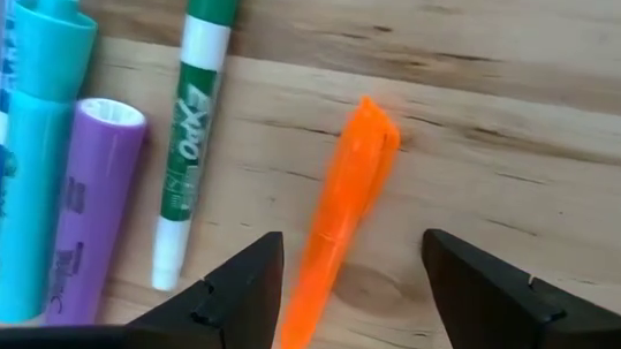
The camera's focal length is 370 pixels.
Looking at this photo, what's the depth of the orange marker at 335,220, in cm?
Around 10.7 cm.
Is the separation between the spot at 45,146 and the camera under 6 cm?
No.
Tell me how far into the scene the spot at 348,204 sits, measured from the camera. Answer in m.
Around 0.105 m.
